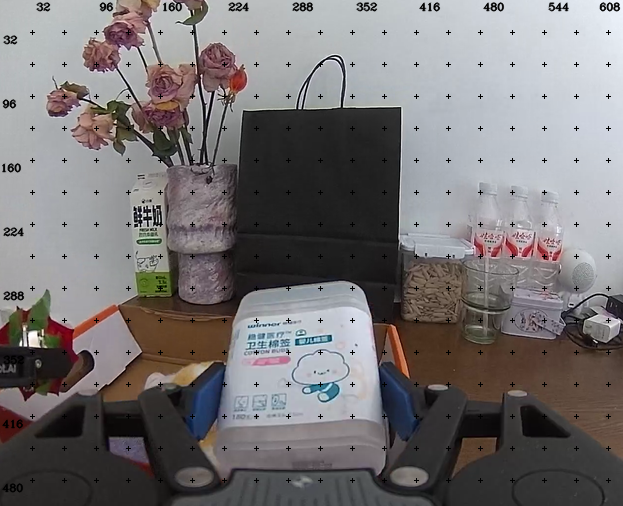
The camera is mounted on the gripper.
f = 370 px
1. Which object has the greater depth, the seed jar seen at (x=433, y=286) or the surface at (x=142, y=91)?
The surface at (x=142, y=91).
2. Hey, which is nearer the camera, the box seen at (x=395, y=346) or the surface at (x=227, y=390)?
The surface at (x=227, y=390).
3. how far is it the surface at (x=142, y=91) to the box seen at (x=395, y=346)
71.0cm.
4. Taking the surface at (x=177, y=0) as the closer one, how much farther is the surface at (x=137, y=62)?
29.1cm.
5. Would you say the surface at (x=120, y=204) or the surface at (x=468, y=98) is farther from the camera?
The surface at (x=120, y=204).
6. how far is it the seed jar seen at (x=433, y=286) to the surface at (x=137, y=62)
74.6cm.
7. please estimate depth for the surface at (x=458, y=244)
54.7cm.
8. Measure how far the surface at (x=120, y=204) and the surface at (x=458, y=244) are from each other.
69.8cm.
